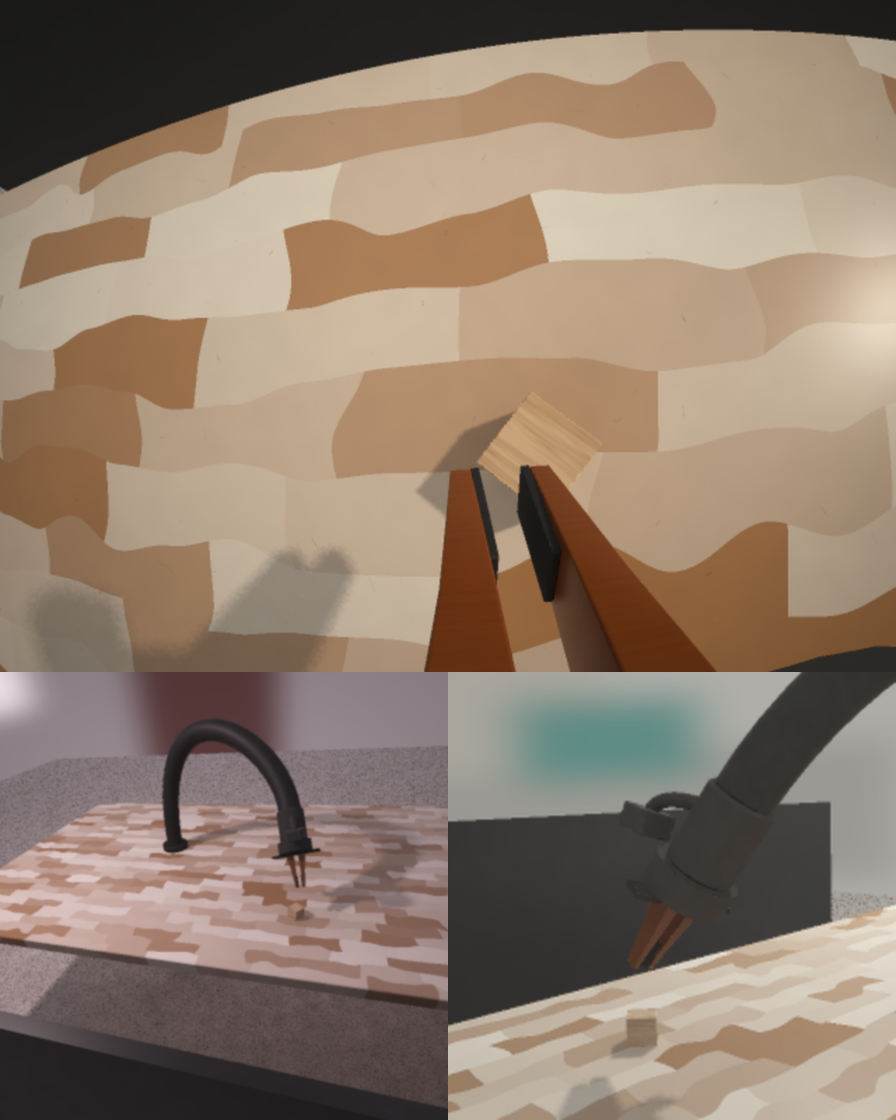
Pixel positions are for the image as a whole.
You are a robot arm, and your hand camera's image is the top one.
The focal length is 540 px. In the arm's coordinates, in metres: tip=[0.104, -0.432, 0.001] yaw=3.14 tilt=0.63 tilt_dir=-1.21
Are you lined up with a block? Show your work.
Block: at (538, 444)
Going straight down, the gripper lands at: (515, 488)
Gap right in the image ≈ 0.008 m
Gap up in the image ≈ 0.014 m
Image right, in the arm's axes = (cos(yaw), sin(yaw)) = (cos(3.14), sin(3.14)) = (-1.000, 0.002)
Image up, in the arm's axes = (-sin(yaw), cos(yaw)) = (-0.002, -1.000)
Move = gap right × image right + gap up × image up = 0.008 × (-1.000, 0.002) + 0.014 × (-0.002, -1.000) = (-0.008, -0.014) m
New position = tip + move = (0.104, -0.432) + (-0.008, -0.014) = (0.096, -0.446) m
Length of the move = √((-0.008)² + (-0.014)²) = 0.016 m
Lined up (within 0.02 m)? 0.016 < 0.02, so yes
